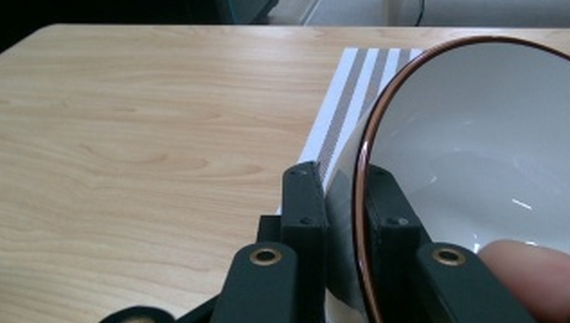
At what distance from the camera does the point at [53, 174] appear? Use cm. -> 35.7
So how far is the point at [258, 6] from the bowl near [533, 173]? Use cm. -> 183.0
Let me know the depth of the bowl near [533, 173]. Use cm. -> 16.7
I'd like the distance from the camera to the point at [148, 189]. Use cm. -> 32.4
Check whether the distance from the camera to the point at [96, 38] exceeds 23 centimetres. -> Yes.
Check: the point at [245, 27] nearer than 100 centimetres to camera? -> Yes.
